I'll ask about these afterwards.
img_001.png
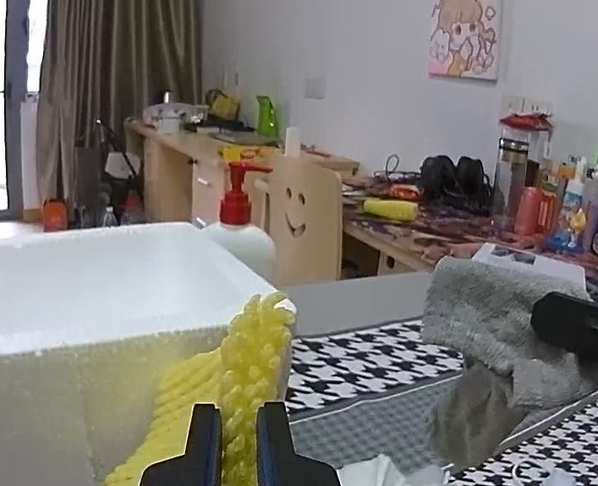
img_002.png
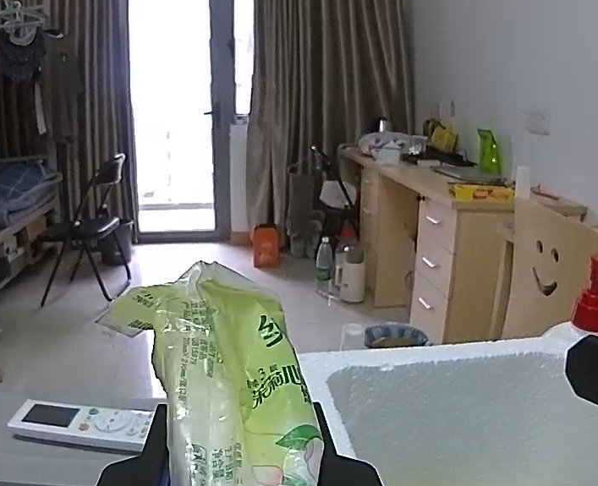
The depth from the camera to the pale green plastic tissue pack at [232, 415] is 95 mm.
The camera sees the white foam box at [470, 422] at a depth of 271 mm.
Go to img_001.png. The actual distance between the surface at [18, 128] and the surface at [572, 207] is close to 3455 mm.
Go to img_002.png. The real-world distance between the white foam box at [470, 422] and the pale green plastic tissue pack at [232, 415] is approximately 219 mm.
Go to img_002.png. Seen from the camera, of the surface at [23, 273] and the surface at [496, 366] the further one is the surface at [23, 273].
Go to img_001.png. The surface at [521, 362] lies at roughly 170 mm from the camera.
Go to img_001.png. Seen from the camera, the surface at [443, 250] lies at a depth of 948 mm.
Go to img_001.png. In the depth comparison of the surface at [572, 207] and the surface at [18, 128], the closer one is the surface at [572, 207].
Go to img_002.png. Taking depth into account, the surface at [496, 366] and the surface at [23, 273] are 3306 mm apart.
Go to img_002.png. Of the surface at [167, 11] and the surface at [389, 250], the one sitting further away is the surface at [167, 11].
